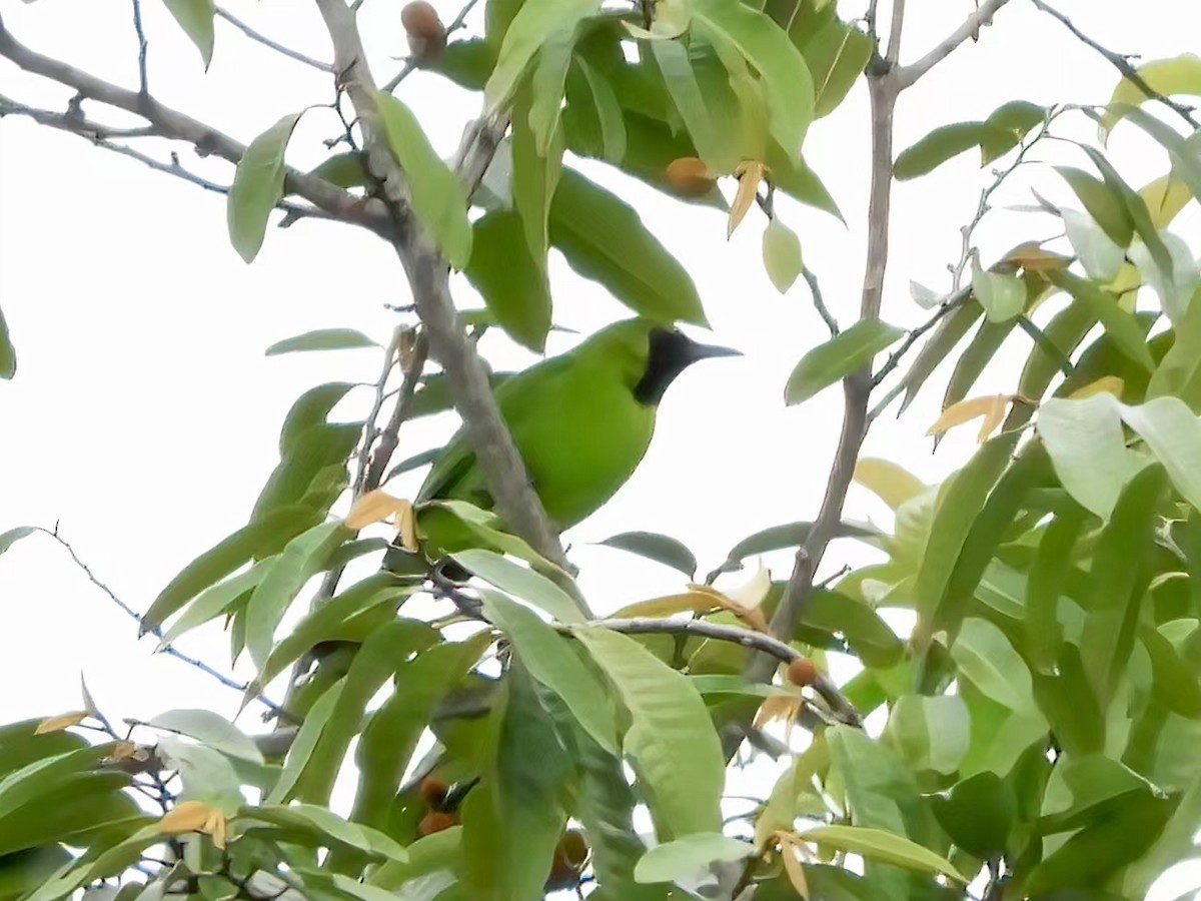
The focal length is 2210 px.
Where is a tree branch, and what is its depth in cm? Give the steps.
Position in the image: (743, 641)
Endpoints: (595, 621), (860, 717)
Span in pixels = √((860 − 595)² + (717 − 621)²) = 282 px
Actual span ≈ 10.7 cm
Distance from the camera = focal length × actual span / span in pixels = 2210 × 10.7 / 282 = 83.9 cm
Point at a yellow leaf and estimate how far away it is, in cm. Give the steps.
Position in the image: (972, 413)
Endpoints: (926, 430), (1011, 398)
Span in pixels = √((1011 − 926)² + (430 − 398)²) = 91 px
Actual span ≈ 3.4 cm
Distance from the camera = focal length × actual span / span in pixels = 2210 × 3.4 / 91 = 82.6 cm
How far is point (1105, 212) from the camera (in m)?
0.921
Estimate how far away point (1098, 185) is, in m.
0.927
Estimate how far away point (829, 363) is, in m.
0.897
